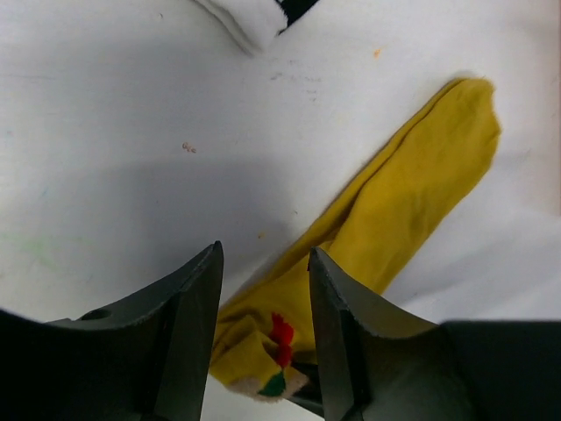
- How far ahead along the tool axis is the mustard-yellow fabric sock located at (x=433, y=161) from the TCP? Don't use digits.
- Seventy-nine millimetres
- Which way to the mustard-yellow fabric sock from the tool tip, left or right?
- Right
